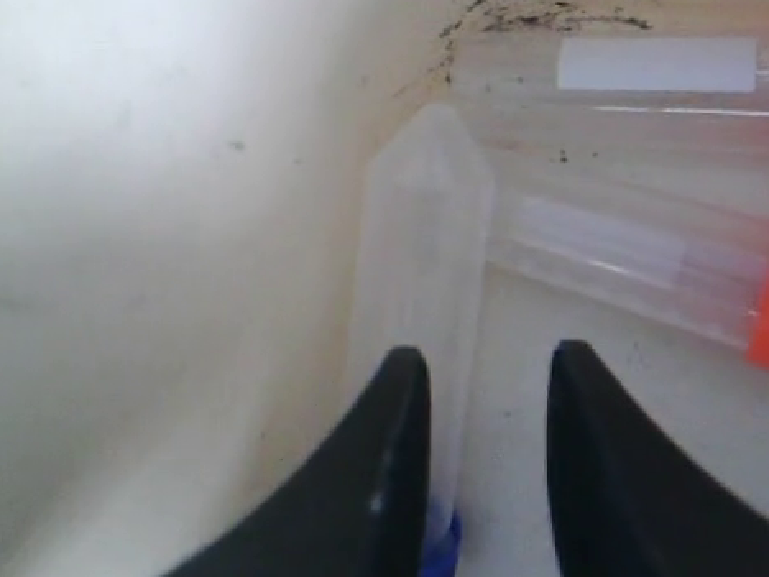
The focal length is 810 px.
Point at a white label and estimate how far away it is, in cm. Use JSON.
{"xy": [594, 64], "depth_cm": 20.2}
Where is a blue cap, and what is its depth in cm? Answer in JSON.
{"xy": [441, 559], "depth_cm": 19.7}
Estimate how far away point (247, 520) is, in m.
0.073
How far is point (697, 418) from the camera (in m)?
0.199
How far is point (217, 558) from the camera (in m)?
0.066
